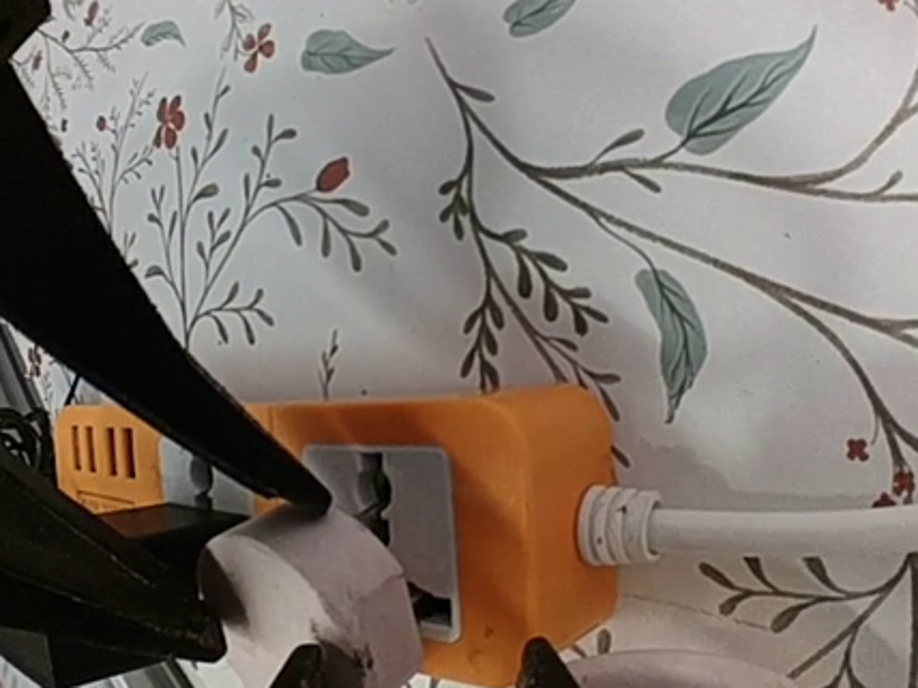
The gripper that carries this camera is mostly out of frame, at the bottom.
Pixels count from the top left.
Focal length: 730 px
lateral delta fingertips to the orange power strip at [507, 453]
Use a full sentence.
Answer:
To be in line with the orange power strip at [507, 453], the fingertips should slide 13 mm to the right.
wrist camera: gripper needs up or down to point at the orange power strip at [507, 453]? Use a full sentence.
Answer:
In this camera frame, the fingers aim at the orange power strip at [507, 453] once they move up.
How far does the hand have to reach forward to get level with the orange power strip at [507, 453]? Use a full sentence.
Answer:
To be level with the orange power strip at [507, 453], the gripper must still advance 24 mm.
